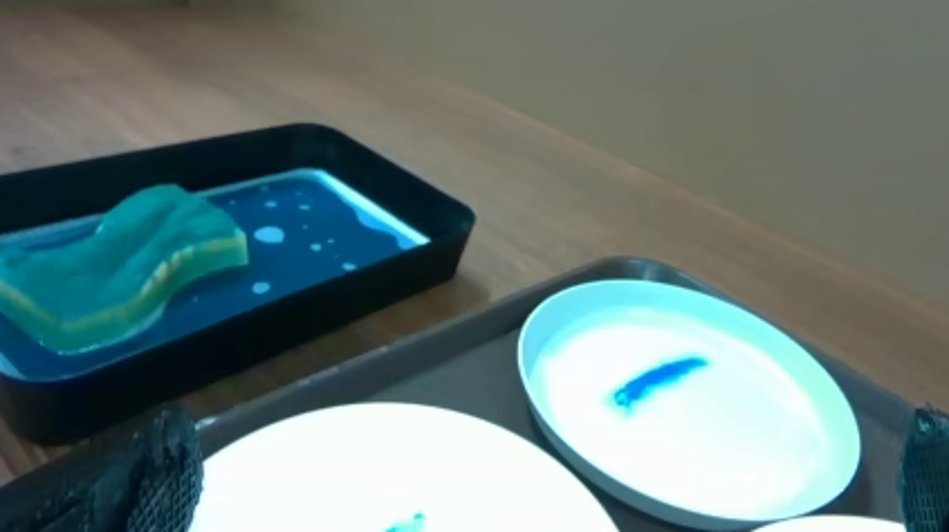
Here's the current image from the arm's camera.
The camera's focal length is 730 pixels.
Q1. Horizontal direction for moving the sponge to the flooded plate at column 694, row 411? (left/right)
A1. right

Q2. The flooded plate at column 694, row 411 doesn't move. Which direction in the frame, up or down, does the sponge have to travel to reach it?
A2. down

